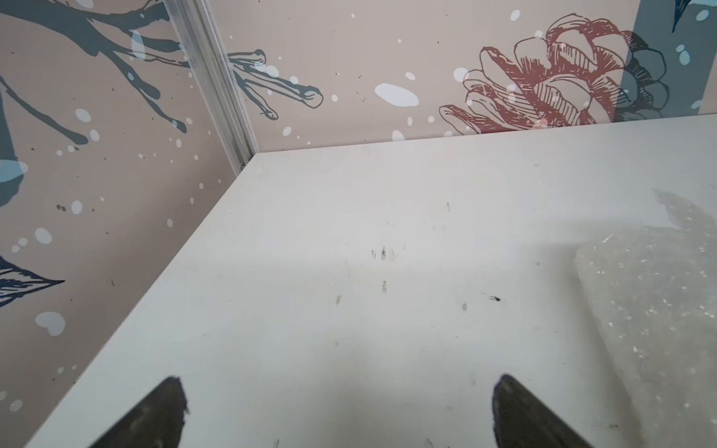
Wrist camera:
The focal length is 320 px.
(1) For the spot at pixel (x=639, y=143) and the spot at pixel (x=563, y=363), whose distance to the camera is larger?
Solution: the spot at pixel (x=639, y=143)
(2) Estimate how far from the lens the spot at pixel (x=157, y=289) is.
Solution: 31 centimeters
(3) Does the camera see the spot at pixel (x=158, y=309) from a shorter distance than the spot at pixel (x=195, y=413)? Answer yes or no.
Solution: no
